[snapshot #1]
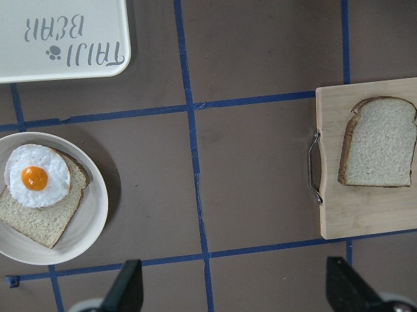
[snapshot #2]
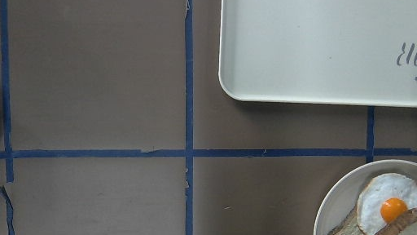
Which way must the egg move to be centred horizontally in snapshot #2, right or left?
left
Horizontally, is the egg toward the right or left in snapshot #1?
left
